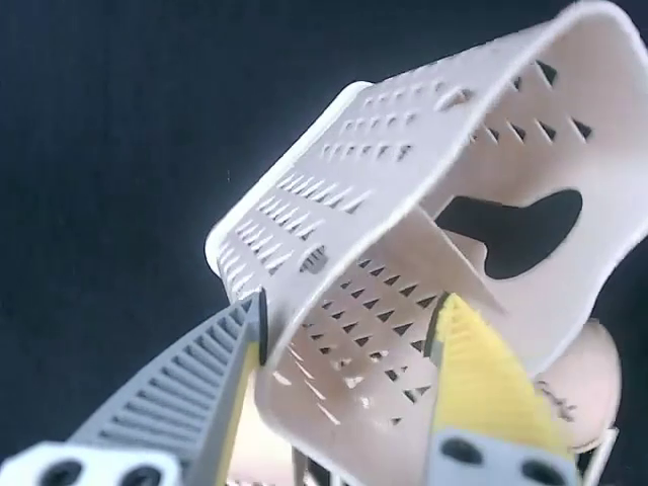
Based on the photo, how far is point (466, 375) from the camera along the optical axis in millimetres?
98

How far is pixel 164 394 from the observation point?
9.1 centimetres

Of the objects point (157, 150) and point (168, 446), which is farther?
point (157, 150)

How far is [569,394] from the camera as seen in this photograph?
0.925 feet

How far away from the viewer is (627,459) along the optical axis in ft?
1.001

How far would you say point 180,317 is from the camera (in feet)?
0.933

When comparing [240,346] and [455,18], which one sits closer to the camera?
[240,346]

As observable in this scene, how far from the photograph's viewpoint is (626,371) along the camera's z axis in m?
0.305

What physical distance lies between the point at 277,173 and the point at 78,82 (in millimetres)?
135

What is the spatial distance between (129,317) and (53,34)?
18.2cm

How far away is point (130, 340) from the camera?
0.282 metres

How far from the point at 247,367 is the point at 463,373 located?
50mm

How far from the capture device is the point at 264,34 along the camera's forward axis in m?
0.293

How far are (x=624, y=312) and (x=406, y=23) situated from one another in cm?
23.8

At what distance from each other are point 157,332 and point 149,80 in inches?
6.15

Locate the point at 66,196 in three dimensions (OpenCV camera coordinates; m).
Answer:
(-0.151, -0.025, 0.283)

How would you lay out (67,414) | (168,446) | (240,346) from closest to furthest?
1. (168,446)
2. (240,346)
3. (67,414)

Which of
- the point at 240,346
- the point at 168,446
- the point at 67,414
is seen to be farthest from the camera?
the point at 67,414

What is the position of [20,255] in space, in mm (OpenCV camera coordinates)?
(-177, 11, 280)

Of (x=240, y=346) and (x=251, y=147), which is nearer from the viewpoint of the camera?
(x=240, y=346)

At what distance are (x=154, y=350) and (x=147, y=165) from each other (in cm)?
11.4

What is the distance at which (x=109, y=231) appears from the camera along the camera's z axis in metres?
0.283

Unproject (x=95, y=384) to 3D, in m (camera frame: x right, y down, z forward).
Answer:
(-0.131, 0.089, 0.280)
